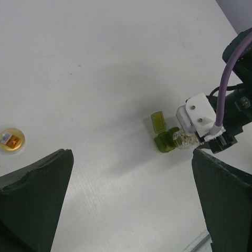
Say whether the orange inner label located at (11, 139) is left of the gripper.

yes

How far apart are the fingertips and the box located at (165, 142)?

27.6cm

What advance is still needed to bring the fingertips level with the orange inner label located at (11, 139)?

10.4cm

